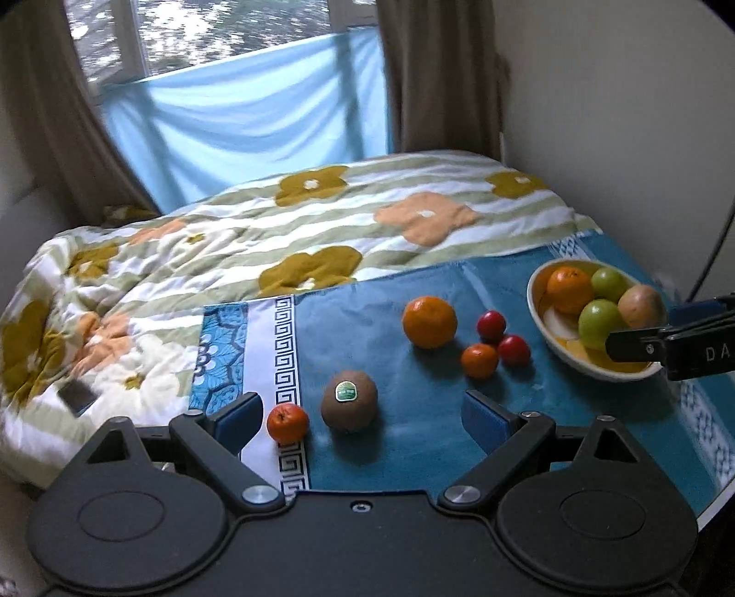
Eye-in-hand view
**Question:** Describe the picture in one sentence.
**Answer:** A black gripper faces a blue cloth with several round fruits and a bowl of fruit on it, with a flower-patterned bed and a window with brown curtains behind.

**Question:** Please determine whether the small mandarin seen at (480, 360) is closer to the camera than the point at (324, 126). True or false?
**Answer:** True.

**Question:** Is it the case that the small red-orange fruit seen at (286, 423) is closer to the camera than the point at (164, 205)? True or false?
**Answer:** True.

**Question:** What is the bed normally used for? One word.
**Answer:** Sleeping

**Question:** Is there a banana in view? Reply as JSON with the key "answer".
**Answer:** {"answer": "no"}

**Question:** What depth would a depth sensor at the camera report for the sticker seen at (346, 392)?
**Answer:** 29.1 cm.

